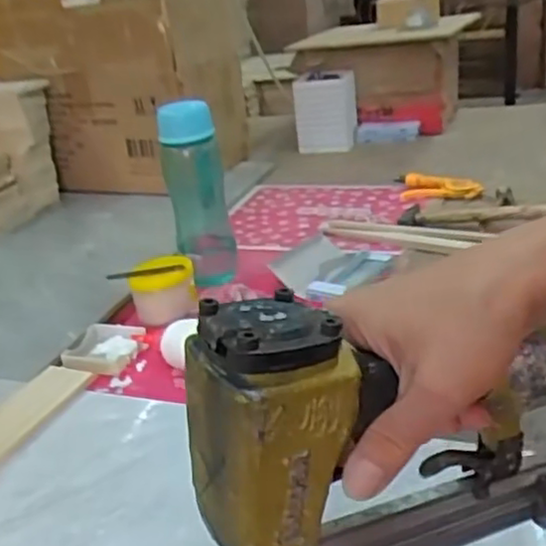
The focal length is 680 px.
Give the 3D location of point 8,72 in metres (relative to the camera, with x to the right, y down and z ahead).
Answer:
(-0.482, -0.364, 1.218)

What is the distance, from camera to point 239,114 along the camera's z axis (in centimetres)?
137.4

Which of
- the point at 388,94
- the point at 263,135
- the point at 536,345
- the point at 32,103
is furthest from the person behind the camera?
the point at 263,135

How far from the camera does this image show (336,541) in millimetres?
330

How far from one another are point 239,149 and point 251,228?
36.9 centimetres

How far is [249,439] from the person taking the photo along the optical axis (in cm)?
25.1

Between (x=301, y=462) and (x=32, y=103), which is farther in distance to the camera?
(x=32, y=103)

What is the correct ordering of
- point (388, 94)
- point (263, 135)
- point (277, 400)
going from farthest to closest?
point (263, 135), point (388, 94), point (277, 400)

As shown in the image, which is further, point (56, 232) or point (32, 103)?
point (32, 103)

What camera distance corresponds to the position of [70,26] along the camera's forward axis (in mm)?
1160

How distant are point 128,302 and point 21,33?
2.067 feet

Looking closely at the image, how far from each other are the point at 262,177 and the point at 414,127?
35.0 cm

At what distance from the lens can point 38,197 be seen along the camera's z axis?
121.4 centimetres

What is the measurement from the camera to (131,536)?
0.48 m

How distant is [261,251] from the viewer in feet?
3.23

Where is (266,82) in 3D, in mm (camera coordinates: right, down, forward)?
(-23, -663, 2367)

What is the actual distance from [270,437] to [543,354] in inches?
6.22

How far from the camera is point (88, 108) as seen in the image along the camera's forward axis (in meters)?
1.20

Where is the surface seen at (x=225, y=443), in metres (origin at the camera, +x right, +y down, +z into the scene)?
(-0.018, 0.065, 0.259)

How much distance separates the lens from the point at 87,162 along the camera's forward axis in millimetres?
1256

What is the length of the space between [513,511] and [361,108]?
1173 millimetres

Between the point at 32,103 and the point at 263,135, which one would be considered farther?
the point at 263,135

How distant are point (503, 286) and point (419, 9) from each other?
1341mm
